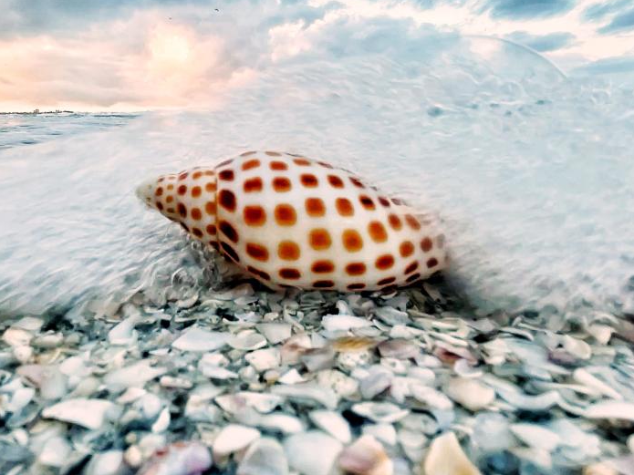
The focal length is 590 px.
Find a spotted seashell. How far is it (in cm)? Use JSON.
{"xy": [301, 222], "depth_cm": 18.6}
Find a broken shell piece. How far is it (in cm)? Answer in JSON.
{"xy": [624, 413], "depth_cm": 13.0}
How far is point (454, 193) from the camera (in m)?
0.22
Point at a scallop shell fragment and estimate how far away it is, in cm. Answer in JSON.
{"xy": [452, 468], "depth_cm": 11.4}
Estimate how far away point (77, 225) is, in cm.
24.5
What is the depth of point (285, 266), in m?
0.19
